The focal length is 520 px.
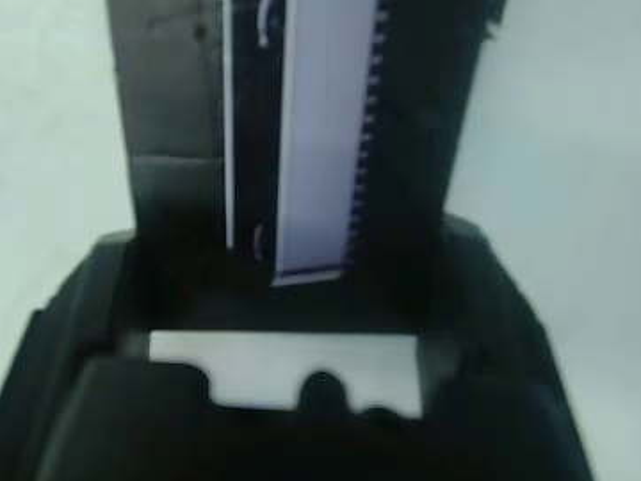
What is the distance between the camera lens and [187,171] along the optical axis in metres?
0.088

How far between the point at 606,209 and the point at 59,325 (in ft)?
0.489

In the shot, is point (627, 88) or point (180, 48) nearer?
point (180, 48)

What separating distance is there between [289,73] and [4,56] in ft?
0.273

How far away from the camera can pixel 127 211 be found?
13.3cm

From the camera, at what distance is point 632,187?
16.0 cm

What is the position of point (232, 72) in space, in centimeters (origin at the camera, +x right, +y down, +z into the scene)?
(-1.4, -2.6, 8.2)

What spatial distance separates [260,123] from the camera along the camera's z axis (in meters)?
0.086

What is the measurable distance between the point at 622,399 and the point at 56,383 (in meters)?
0.168

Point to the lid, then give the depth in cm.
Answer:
(312, 56), 8.2 cm

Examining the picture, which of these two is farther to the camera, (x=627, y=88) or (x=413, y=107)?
(x=627, y=88)

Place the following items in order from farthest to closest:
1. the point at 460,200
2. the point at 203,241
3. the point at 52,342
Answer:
the point at 460,200
the point at 203,241
the point at 52,342

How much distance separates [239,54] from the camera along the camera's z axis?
0.081 m

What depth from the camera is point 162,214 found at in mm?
91

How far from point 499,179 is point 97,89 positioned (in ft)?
0.359

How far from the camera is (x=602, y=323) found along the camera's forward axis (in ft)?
0.537

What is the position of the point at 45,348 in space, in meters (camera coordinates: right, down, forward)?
(-0.039, 0.015, 0.072)

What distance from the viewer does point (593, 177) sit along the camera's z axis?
6.17 inches
